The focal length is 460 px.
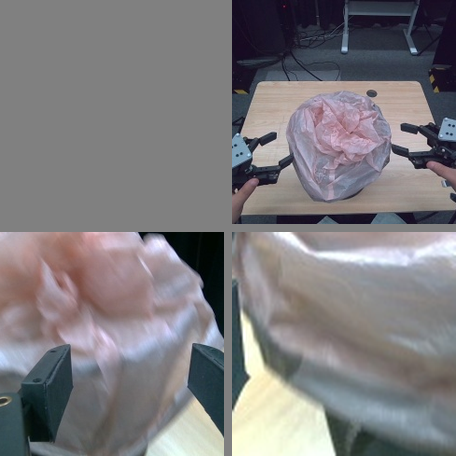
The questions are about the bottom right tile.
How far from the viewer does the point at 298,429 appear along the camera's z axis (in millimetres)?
426

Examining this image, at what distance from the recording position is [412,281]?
0.118 meters

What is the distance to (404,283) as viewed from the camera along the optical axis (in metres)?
0.121

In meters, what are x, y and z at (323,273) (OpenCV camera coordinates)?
(-0.006, -0.021, 0.133)

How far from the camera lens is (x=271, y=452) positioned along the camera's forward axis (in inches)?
16.07

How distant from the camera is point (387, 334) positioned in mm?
134

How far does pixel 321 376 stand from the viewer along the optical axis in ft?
0.512

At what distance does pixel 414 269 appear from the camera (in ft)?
0.381

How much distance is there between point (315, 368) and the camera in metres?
0.155

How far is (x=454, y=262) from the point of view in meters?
0.111
